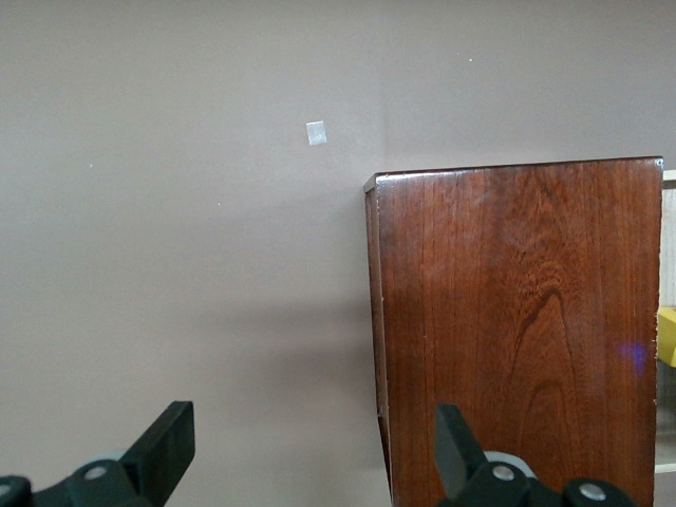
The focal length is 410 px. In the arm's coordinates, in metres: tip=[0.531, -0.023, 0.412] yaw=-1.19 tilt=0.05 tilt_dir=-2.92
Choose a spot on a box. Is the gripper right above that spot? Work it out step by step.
Box: at (518, 317)
Going straight down, the gripper lands at: (336, 259)
Error right in the image ≈ 0.171 m
Error up in the image ≈ -0.027 m
Image right, in the arm's axes = (cos(yaw), sin(yaw)) = (cos(-1.19), sin(-1.19)) = (0.372, -0.928)
Image up, in the arm's axes = (-sin(yaw), cos(yaw)) = (0.928, 0.372)
Move = error right × image right + error up × image up = 0.171 × (0.372, -0.928) + (-0.027) × (0.928, 0.372) = (0.039, -0.169) m
Goal = tip + move = (0.531, -0.023) + (0.039, -0.169) = (0.570, -0.192) m
Distance to move = √(0.039² + (-0.169)²) = 0.173 m
Lined up (within 0.02 m)? 0.173 ≥ 0.02, so no
